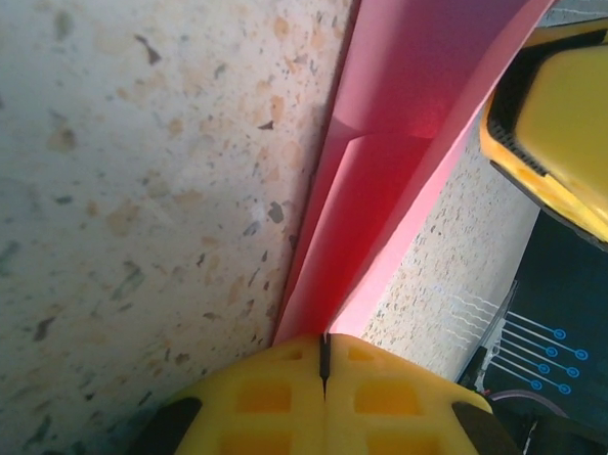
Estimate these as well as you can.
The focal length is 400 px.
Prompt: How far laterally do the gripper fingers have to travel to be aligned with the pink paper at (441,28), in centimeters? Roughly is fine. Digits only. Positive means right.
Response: 2

